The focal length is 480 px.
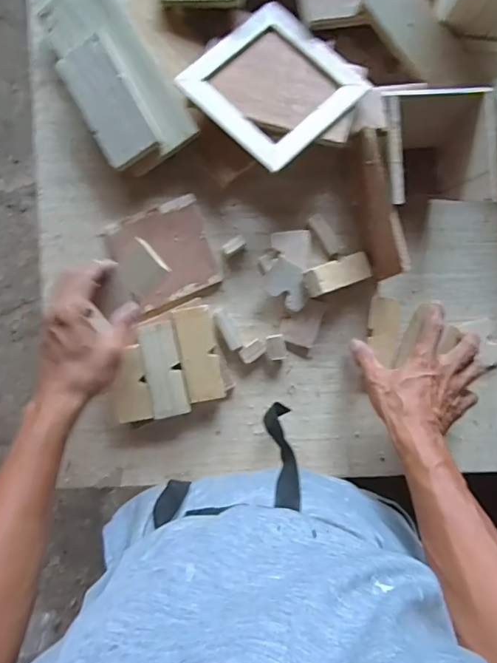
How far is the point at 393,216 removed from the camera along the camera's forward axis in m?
0.545

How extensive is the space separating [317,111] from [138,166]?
208 millimetres

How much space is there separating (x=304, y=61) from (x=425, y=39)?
13.9 cm

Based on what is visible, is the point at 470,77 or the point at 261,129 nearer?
the point at 261,129

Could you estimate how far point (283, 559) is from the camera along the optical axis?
306 millimetres

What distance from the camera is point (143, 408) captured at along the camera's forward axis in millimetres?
551

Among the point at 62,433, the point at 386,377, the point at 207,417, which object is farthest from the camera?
the point at 207,417

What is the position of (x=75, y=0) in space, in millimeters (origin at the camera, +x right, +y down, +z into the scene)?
(-194, -368, 562)

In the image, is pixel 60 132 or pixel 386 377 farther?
pixel 60 132

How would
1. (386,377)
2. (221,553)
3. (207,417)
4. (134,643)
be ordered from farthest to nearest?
1. (207,417)
2. (386,377)
3. (221,553)
4. (134,643)

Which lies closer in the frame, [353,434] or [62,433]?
[62,433]

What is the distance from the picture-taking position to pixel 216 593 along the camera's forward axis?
10.49 inches

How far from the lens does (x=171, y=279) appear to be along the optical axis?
0.580m

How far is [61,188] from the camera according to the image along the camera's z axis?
57.4cm

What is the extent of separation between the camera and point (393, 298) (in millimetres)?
597

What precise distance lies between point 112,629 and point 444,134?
582 mm

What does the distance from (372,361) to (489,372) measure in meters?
0.162

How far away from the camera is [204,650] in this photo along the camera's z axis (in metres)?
0.212

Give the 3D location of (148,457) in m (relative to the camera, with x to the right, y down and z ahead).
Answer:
(-0.120, 0.152, 0.567)

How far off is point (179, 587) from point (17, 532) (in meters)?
0.181

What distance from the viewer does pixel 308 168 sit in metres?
0.590

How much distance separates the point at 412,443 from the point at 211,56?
47.5cm

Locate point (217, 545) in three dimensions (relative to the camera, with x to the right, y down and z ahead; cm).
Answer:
(-2.0, 13.5, 29.5)
